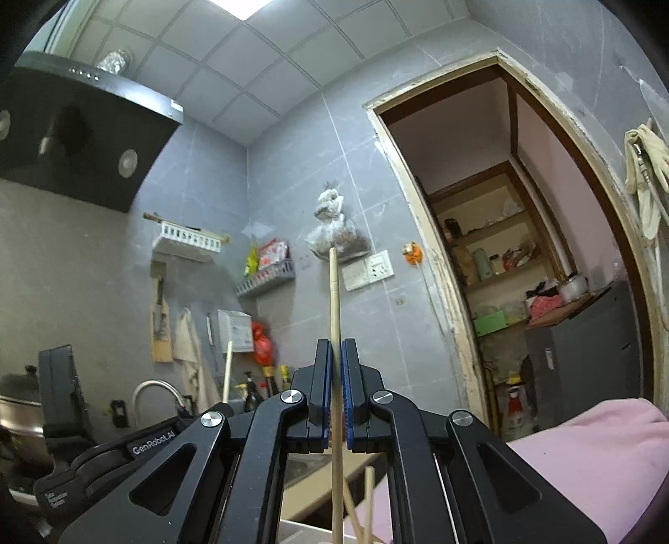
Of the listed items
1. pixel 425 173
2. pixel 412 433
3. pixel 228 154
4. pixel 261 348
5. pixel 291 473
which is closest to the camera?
pixel 412 433

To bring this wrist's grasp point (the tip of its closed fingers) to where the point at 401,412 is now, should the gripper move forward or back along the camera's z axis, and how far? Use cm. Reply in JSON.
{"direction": "back", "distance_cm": 5.8}

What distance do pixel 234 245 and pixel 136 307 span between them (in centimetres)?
56.4

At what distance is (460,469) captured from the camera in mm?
49

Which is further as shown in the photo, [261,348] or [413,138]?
[413,138]

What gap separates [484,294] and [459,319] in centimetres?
135.2

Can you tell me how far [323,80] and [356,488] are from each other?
5.468ft

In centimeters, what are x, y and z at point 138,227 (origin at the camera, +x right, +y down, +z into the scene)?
(-70.1, -18.7, 72.4)

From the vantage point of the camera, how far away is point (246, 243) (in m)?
1.18

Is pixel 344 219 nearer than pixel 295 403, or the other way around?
pixel 295 403

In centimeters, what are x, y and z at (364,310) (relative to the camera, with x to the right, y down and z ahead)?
(10.5, 10.1, 82.4)

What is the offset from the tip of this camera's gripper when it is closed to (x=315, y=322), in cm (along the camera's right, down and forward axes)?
(-5.9, 12.0, 79.2)

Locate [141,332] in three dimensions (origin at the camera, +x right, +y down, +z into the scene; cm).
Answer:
(-60.1, 16.6, 63.5)

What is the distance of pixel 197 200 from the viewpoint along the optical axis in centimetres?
100.5

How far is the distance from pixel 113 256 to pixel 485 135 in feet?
8.08

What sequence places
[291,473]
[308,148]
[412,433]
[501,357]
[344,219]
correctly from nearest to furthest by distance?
[412,433] < [291,473] < [344,219] < [308,148] < [501,357]

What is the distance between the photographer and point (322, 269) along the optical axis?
943mm

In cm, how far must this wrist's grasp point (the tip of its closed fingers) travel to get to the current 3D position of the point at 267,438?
7.2

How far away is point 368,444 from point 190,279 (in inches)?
38.18

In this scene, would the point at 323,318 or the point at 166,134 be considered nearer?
the point at 166,134

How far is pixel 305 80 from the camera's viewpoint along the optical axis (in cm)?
107.8

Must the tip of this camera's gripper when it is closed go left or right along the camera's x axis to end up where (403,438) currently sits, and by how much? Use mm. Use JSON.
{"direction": "right", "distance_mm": 19}

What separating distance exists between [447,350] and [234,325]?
2.374 feet

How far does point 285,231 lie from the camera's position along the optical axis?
1.08 meters

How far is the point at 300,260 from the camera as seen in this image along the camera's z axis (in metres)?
1.01

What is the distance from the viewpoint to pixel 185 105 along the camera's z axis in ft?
3.27

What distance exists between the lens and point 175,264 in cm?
82.8
